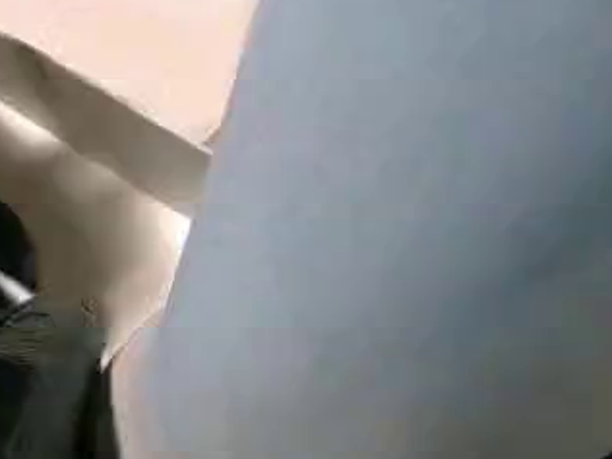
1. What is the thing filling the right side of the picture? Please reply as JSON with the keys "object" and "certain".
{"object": "large, smooth, blurry grey-blue surface", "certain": false}
2. Depth order question: does the point at column 473, row 186 come after the surface at column 140, row 80 going away from the camera? (Y/N)
N
3. The surface at column 527, row 59 closer than 3 centimetres to the lens? (Y/N)
N
4. camera to the surface at column 231, row 413 distance pls
(in cm) Digits only.
6.9
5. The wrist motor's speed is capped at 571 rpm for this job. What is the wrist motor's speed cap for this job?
The wrist motor's speed is capped at 571 rpm.
6. If you stretched a string from the surface at column 231, row 413 straight to the point at column 473, row 186, how long would it be? (in cm) Digits only.
3.3
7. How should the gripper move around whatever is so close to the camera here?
Slowly, avoiding bumps
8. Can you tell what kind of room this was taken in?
No, the view is too close and blurry to tell what kind of room it is.
